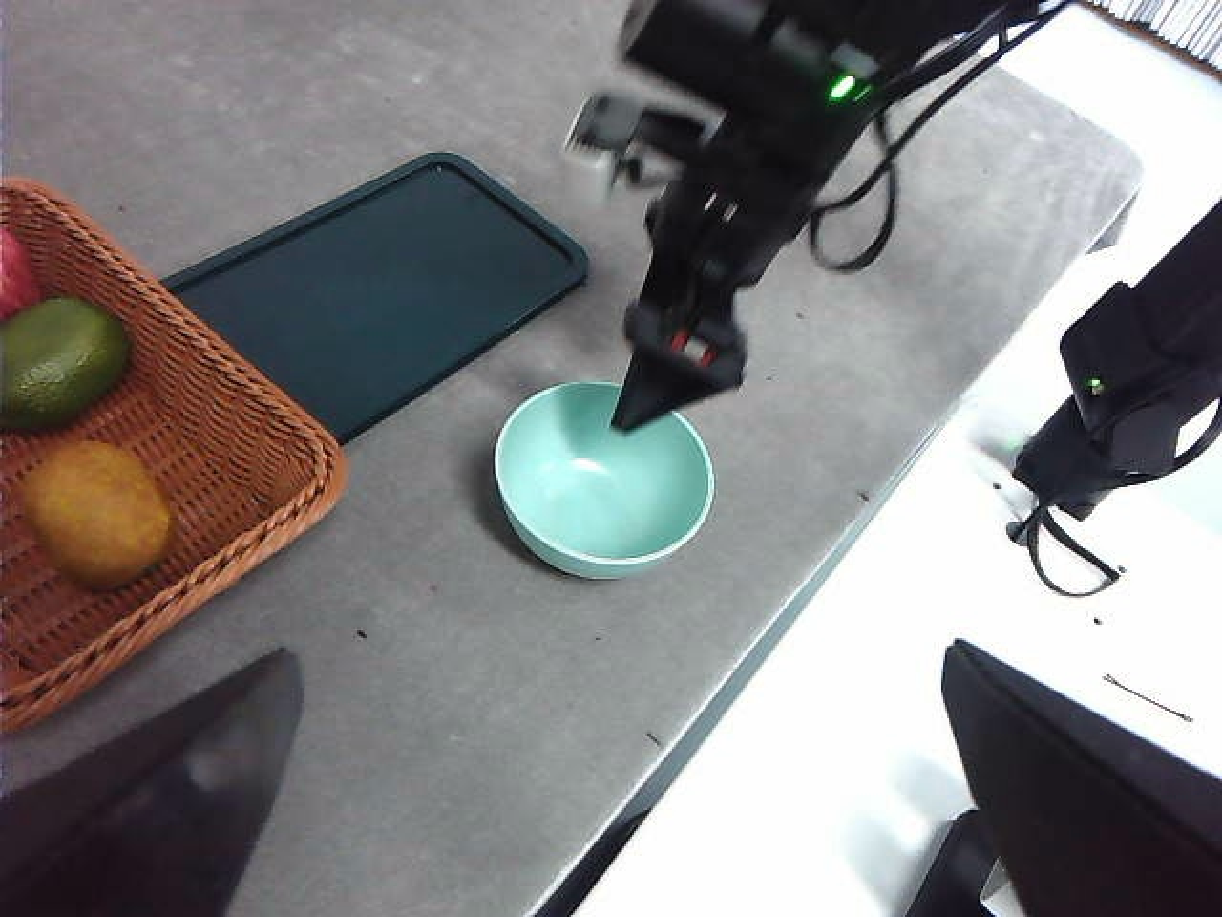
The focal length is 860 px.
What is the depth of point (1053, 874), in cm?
9.6
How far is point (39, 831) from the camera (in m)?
0.078
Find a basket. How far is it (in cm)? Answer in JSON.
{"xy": [212, 480], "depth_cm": 46.5}
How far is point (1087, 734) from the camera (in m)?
0.092
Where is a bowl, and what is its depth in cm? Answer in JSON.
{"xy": [602, 480], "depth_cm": 51.6}
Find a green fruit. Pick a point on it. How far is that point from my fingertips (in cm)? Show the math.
Where the fingertips would meet: at (632, 668), depth ≈ 12.3 cm
Green fruit: at (58, 360), depth ≈ 43.4 cm
Ahead = object depth - fingertip depth = 43.4 - 12.3 = 31.1 cm
Right of the fingertips ≈ -28.3 cm
Down from the fingertips ≈ -7.9 cm
Straight-line distance = √(ahead² + right² + down²) = √(31.1² + (-28.3)² + (-7.9)²) = 42.8 cm
